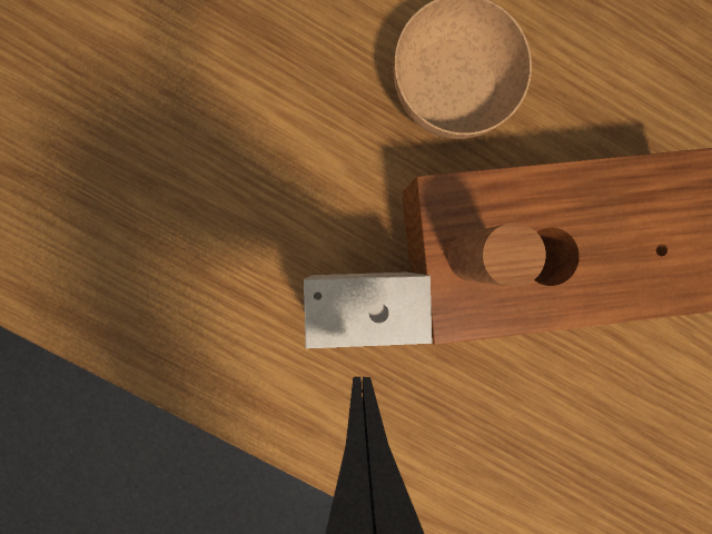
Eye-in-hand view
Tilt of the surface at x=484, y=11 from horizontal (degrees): 82
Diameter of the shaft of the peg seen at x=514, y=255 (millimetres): 29
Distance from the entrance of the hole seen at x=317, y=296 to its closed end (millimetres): 5
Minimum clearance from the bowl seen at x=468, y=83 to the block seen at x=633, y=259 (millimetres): 27
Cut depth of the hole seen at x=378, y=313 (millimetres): 6
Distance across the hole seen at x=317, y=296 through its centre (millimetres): 4
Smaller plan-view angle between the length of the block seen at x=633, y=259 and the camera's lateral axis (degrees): 6
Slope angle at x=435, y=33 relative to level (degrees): 48
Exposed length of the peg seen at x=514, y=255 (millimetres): 52
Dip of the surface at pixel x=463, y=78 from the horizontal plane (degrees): 0
